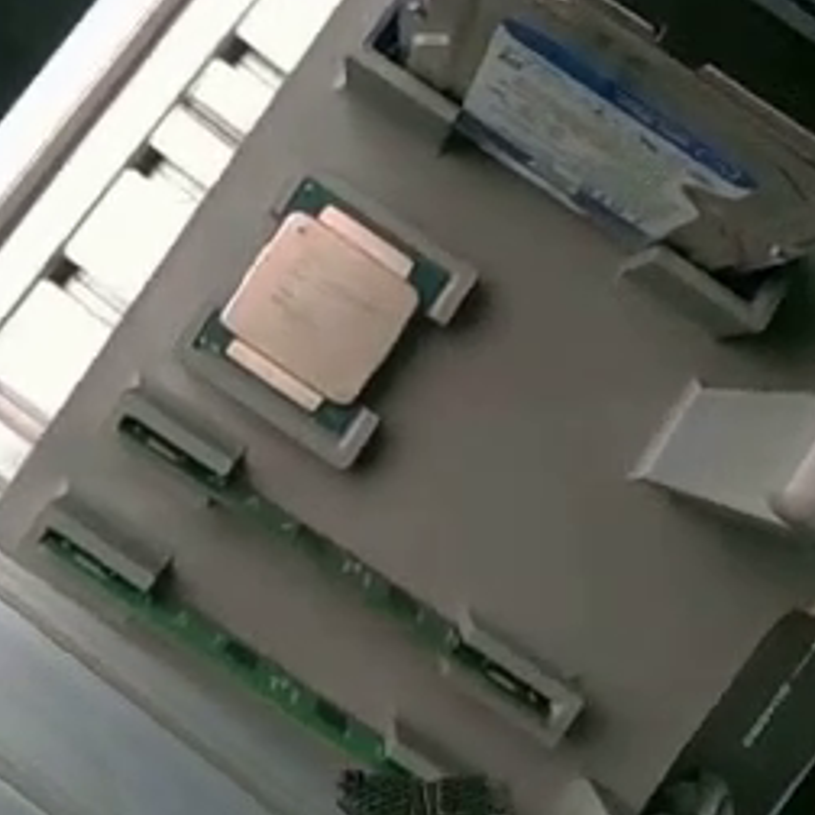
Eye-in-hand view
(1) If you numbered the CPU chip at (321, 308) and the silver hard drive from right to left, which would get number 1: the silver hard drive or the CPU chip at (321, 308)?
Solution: the silver hard drive
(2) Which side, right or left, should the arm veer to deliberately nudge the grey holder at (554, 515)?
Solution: right
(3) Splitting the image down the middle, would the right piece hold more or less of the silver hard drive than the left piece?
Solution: more
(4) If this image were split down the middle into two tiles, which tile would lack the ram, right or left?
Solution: right
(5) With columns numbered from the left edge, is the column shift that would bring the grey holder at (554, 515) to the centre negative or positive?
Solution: negative
